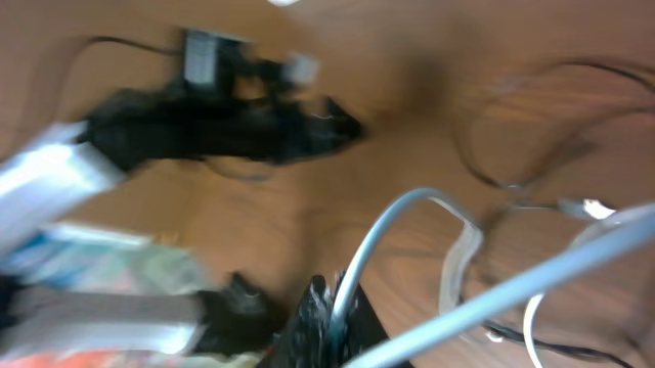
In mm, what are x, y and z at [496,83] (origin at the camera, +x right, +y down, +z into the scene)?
(221, -128, 424)

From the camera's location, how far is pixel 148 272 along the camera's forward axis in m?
0.992

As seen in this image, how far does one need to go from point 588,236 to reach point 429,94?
10.99 inches

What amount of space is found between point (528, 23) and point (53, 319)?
0.645m

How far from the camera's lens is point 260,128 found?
0.351 m

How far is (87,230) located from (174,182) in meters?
0.252

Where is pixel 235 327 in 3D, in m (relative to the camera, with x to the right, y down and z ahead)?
(-0.137, 0.224, 0.510)

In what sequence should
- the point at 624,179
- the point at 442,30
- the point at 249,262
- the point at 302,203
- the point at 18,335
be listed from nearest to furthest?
the point at 624,179 < the point at 18,335 < the point at 442,30 < the point at 302,203 < the point at 249,262

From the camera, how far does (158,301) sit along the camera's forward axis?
0.441 meters

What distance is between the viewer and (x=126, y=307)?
404 mm

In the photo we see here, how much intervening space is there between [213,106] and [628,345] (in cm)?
41.5

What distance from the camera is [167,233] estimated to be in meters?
1.003

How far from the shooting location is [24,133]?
75.1 centimetres

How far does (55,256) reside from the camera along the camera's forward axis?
2.792 ft

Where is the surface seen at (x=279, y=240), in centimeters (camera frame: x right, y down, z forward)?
(-8.9, 11.6, 66.6)

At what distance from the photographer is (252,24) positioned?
1.008 meters

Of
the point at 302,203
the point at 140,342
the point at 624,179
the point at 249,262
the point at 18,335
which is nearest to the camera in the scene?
the point at 624,179

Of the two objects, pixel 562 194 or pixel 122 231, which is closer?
pixel 562 194

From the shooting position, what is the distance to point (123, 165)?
29.3cm

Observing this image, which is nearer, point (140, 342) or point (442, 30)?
point (140, 342)

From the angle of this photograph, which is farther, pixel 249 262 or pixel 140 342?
pixel 249 262

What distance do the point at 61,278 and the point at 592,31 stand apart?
3.887ft

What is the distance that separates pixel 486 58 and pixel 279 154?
0.309m
